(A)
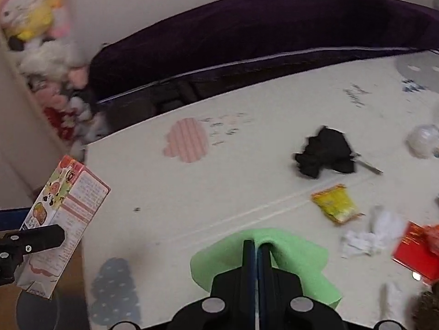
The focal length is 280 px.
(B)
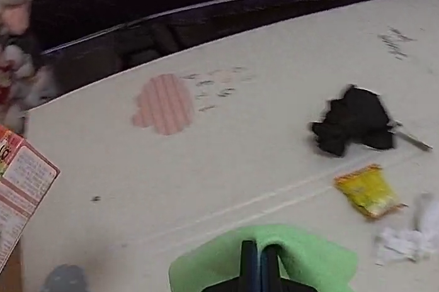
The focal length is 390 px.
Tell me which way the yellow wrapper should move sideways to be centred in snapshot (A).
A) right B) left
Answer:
B
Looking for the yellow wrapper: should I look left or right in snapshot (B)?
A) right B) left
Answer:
A
